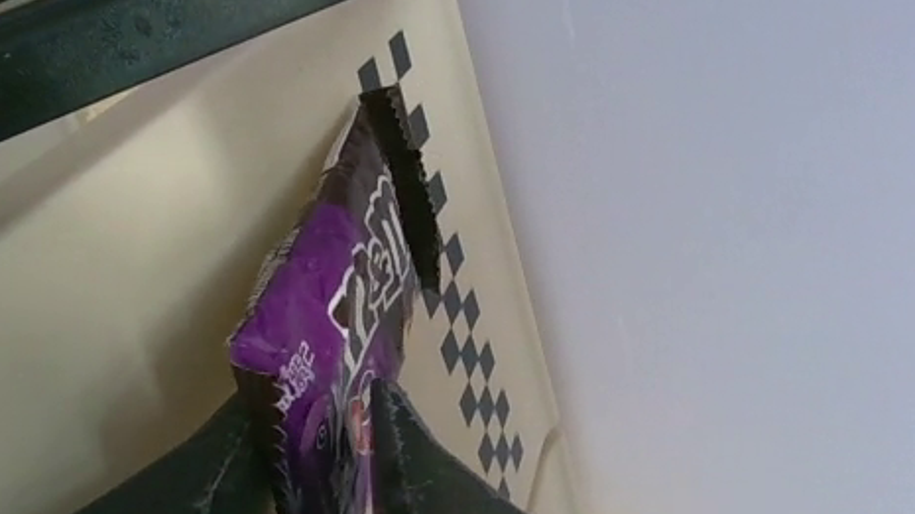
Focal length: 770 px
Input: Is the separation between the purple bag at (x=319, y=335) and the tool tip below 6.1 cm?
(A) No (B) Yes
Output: B
